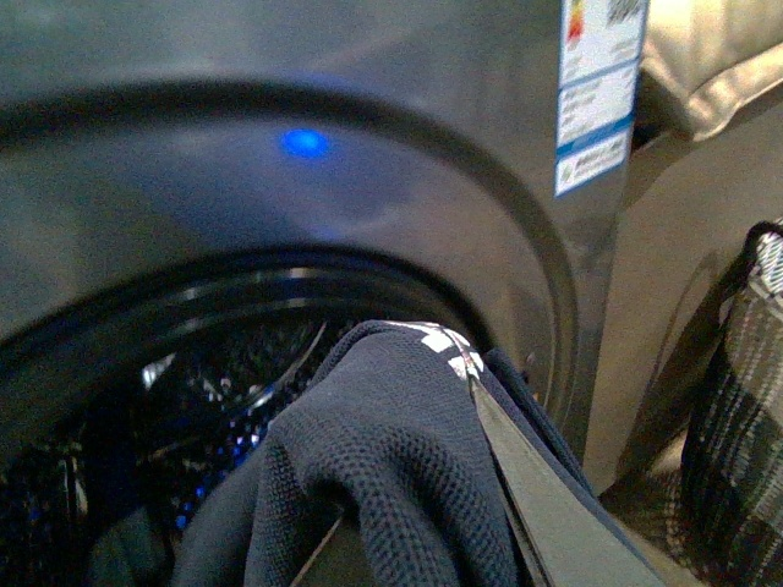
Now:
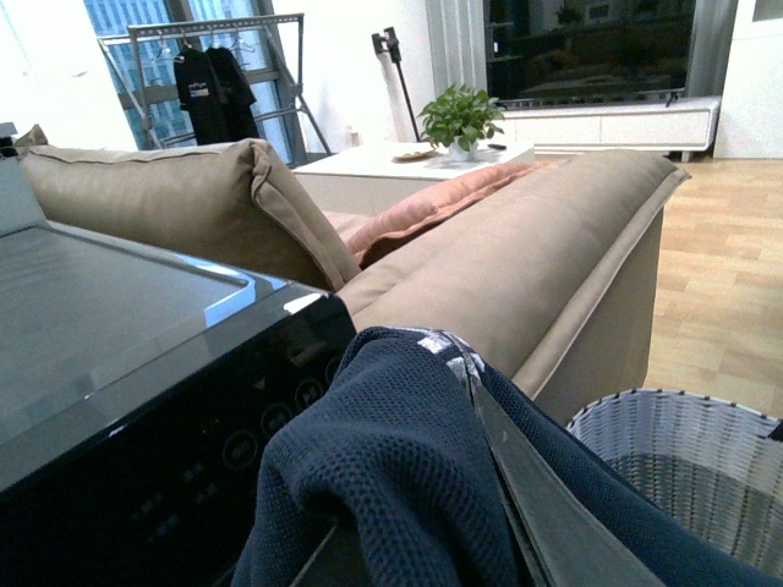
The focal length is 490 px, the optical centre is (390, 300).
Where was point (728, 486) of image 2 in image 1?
out of view
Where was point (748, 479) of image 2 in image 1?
out of view
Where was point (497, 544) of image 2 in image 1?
on the gripper
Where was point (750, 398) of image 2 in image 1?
out of view
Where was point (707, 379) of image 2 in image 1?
out of view
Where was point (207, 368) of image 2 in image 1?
out of view
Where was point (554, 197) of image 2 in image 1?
out of view
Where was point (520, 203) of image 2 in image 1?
out of view
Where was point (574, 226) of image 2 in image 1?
out of view
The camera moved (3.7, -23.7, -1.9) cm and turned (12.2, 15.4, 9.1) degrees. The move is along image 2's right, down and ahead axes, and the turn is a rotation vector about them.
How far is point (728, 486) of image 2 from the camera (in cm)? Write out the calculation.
Same point in image 1: out of view, so can't triangulate
Depth by eye ≈ 71.3 cm
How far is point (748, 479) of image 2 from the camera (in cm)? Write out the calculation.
Same point in image 1: out of view, so can't triangulate
Depth by eye ≈ 68.6 cm
